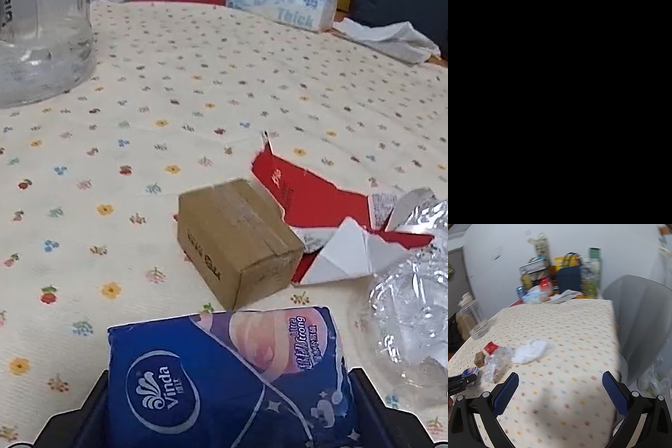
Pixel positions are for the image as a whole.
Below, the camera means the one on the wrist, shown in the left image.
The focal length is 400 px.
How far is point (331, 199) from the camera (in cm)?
20.9
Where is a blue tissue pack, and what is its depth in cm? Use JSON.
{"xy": [224, 397], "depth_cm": 9.6}
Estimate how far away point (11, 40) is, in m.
0.22
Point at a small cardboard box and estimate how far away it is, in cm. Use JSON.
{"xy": [238, 243], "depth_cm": 14.5}
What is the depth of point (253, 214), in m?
0.15
